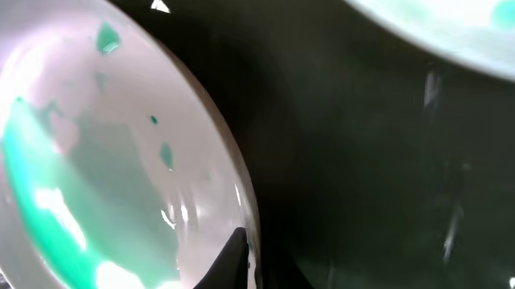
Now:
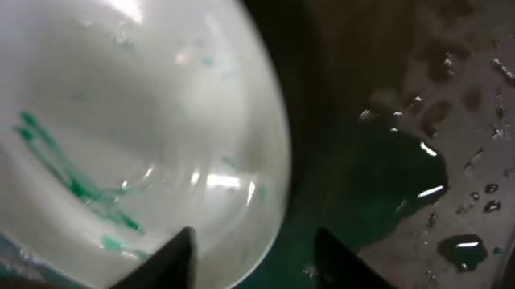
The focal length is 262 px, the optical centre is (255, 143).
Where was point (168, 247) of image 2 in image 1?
on the gripper
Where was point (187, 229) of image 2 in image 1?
on the gripper
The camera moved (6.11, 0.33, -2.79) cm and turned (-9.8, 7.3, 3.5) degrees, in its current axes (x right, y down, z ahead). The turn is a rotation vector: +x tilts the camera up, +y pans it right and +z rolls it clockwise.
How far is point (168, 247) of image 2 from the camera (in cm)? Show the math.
Match in image 1: it moves with the camera, so can't triangulate
Estimated depth ≈ 7.4 cm
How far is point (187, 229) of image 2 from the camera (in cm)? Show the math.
Match in image 1: it moves with the camera, so can't triangulate
Estimated depth ≈ 8.7 cm
